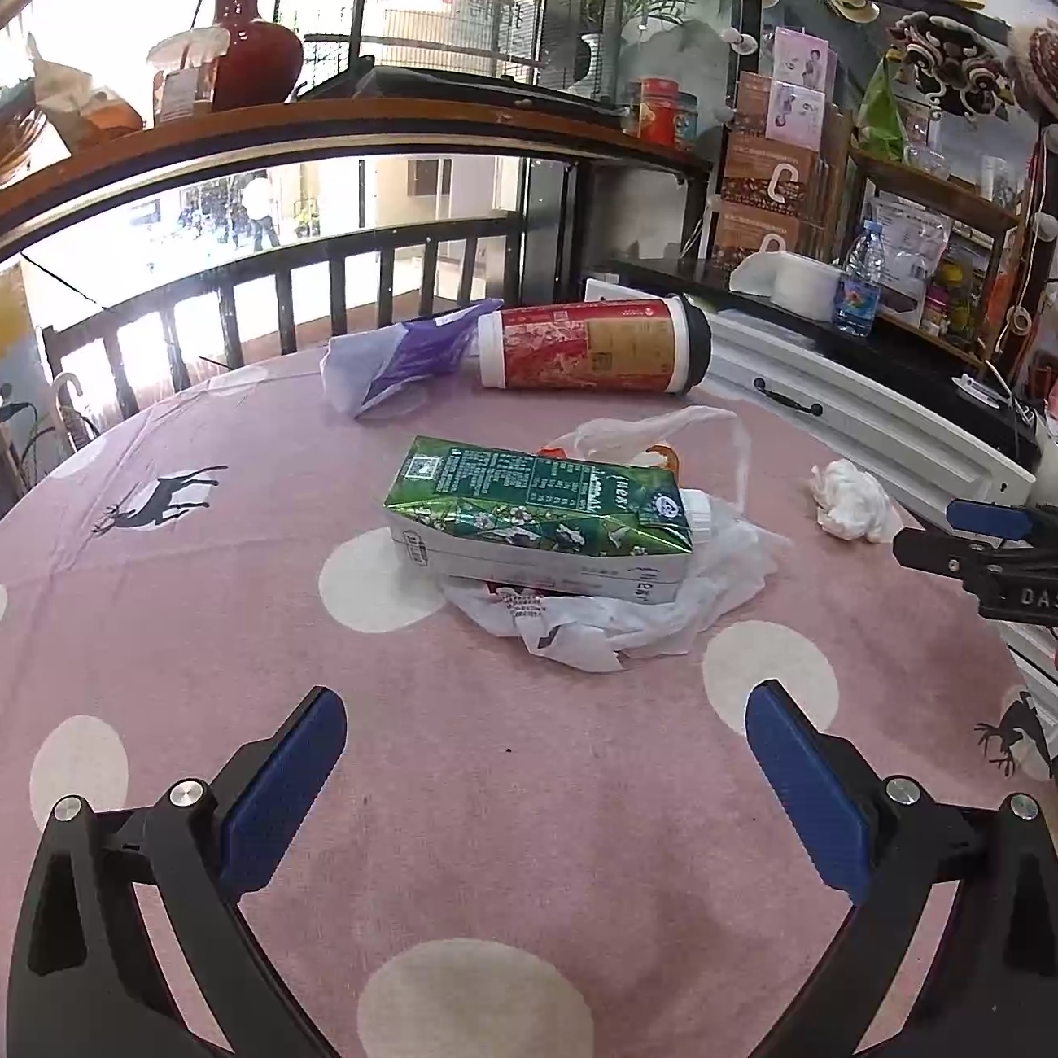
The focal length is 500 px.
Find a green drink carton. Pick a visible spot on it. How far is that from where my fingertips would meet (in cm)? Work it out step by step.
Where the fingertips would meet: pixel (545, 676), depth ≈ 13.1 cm
Green drink carton: pixel (537, 509), depth ≈ 18.5 cm
Forward = object depth - fingertip depth = 18.5 - 13.1 = 5.4 cm
Right of the fingertips ≈ -0.3 cm
Down from the fingertips ≈ -4.8 cm
Straight-line distance = √(forward² + right² + down²) = √(5.4² + (-0.3)² + (-4.8)²) = 7.2 cm
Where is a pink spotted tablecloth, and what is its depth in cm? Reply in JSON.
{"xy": [464, 782], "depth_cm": 16.1}
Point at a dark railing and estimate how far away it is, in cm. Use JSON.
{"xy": [337, 288], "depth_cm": 101.0}
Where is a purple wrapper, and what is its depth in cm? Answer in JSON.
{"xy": [415, 363], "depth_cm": 34.6}
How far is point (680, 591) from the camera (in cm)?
19.9
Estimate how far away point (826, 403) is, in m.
0.605
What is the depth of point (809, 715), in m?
0.187
